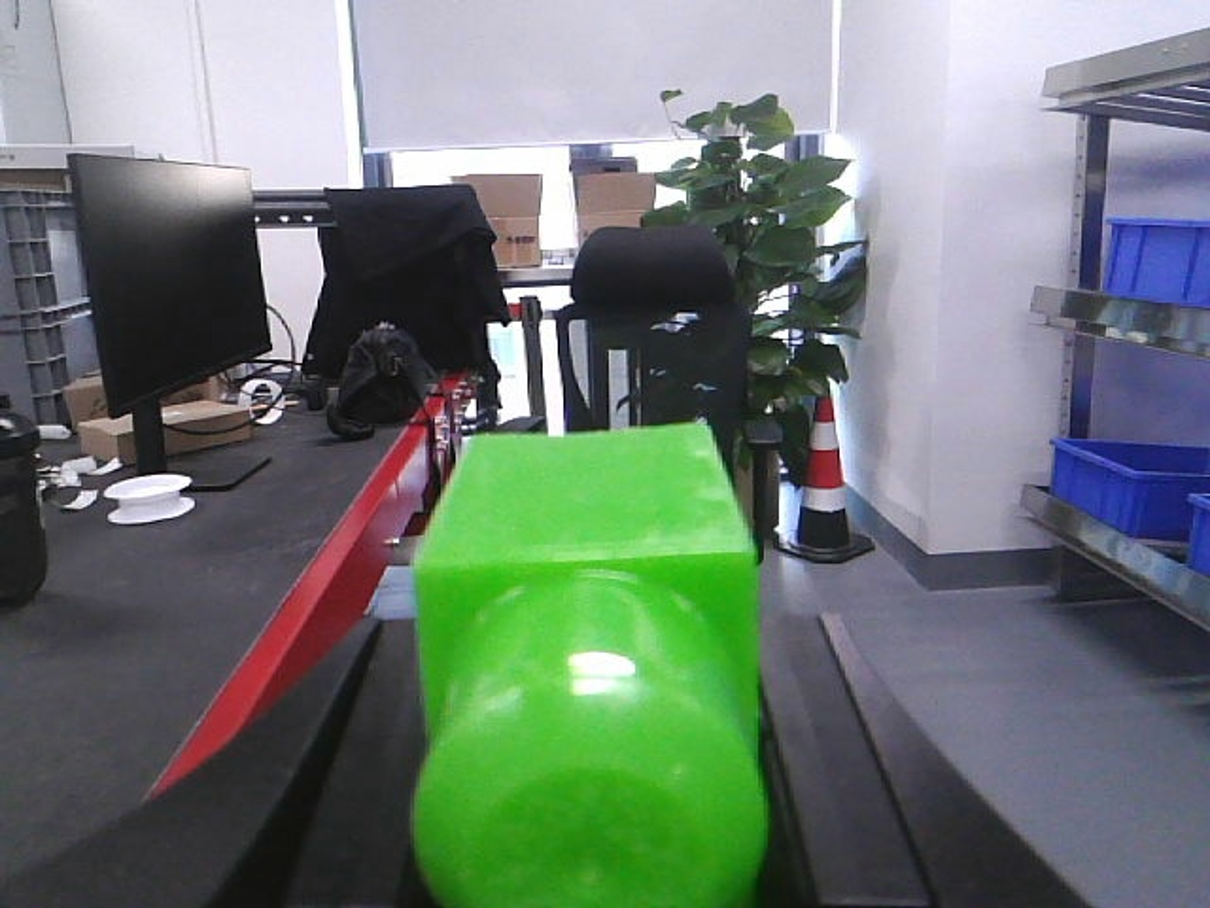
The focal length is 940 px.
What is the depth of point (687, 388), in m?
2.278
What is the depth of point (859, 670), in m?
0.101
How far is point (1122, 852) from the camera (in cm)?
161.5
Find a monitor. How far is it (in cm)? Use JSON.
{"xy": [169, 284], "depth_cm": 135.3}
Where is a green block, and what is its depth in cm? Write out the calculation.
Location: (579, 532)
Endpoints: (420, 664), (759, 664)
Apparent span = 759 − 420 = 339 px
True span ≈ 3.2 cm
Depth = focal length × true span ÷ apparent span = 940 × 3.2 ÷ 339 = 8.9 cm
